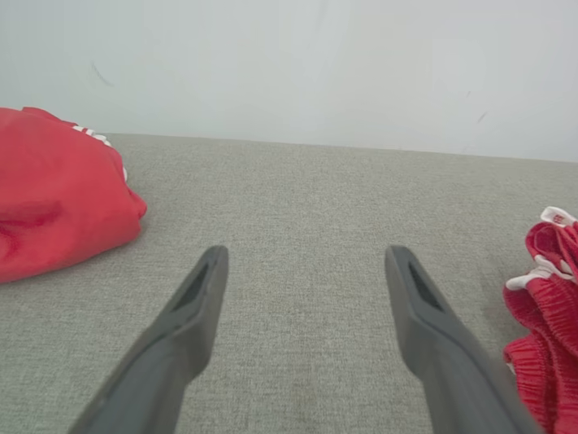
the point at (14, 317) / the point at (49, 0) distance (mm): 460
closer to viewer the point at (14, 317) vs the point at (363, 405): point at (363, 405)
measured depth of the point at (69, 189) (mm): 231
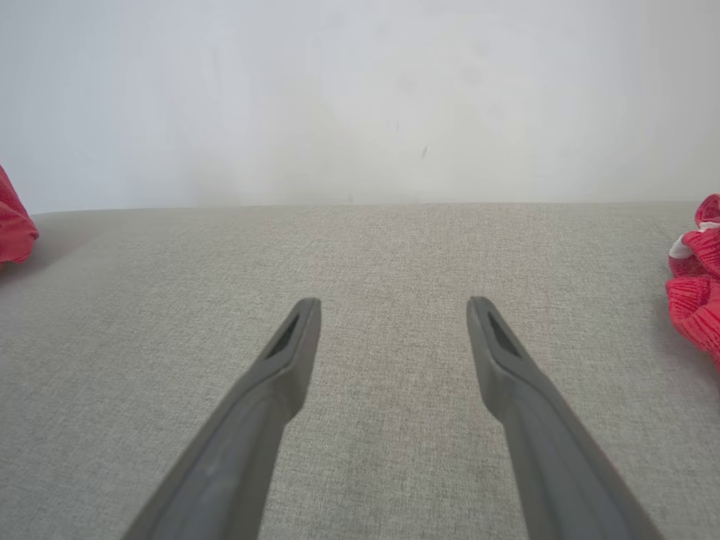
the point at (152, 139) / the point at (658, 511) distance (mm): 673
closer to viewer the point at (272, 414) vs the point at (152, 139): point at (272, 414)
measured depth of the point at (190, 149) (mm): 562
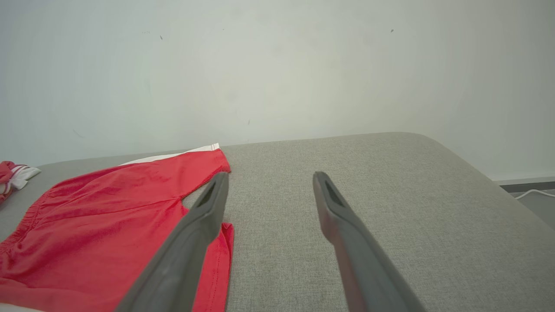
the point at (116, 146) / the point at (472, 131) distance (mm): 1077
closer to viewer the point at (393, 183) vs the point at (116, 146): point at (393, 183)
measured depth of the point at (412, 238) (mm): 230
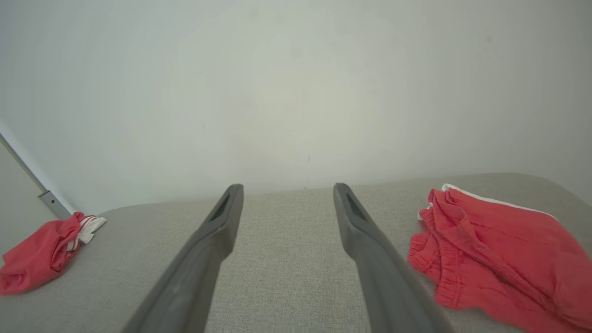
the point at (134, 236) / the point at (339, 283) distance (mm): 401
closer to viewer the point at (321, 231) vs the point at (134, 236): point at (321, 231)
measured depth of the point at (339, 283) (mm): 253
